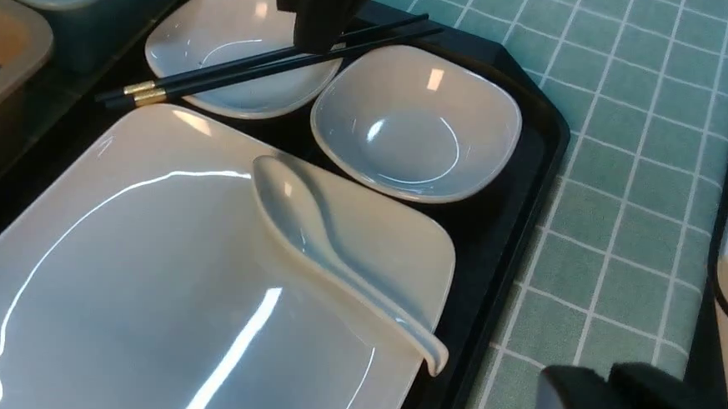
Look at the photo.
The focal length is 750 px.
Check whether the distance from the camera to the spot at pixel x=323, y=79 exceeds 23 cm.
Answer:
yep
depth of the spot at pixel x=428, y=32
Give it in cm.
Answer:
55.3 cm
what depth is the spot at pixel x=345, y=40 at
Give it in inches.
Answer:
21.2 in
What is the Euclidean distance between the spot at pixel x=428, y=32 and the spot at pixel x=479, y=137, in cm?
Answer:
9.2 cm
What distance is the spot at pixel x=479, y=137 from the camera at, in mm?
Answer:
516 mm
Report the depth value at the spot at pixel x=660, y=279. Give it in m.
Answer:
0.481 m
